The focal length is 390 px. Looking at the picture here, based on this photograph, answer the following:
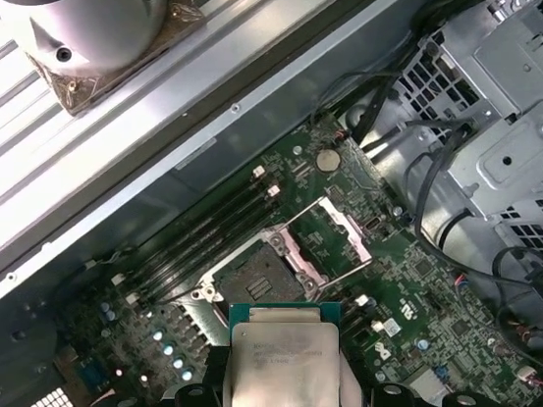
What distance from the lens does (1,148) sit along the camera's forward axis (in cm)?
36.4

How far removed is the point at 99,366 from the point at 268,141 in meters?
0.239

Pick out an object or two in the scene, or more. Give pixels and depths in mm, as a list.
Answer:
- cpu (286, 372): 152 mm

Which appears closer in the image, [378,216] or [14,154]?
[378,216]

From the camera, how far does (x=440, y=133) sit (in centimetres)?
34.2

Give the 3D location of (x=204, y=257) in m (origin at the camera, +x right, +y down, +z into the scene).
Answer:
(-0.057, 0.046, 0.330)

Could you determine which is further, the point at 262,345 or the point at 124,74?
the point at 124,74

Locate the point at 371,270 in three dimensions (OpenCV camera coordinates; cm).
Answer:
(8.5, 5.7, 33.3)

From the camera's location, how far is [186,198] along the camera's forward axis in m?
0.310

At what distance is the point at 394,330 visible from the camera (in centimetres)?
32.8

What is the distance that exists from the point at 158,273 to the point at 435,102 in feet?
0.886

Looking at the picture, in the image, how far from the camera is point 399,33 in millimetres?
312

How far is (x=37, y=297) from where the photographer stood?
267 mm

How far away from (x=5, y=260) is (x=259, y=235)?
0.191 meters

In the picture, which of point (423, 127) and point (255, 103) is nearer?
point (255, 103)

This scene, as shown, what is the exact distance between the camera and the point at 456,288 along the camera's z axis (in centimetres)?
31.6

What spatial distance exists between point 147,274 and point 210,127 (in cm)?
18.4

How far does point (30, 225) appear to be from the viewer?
35.6 centimetres
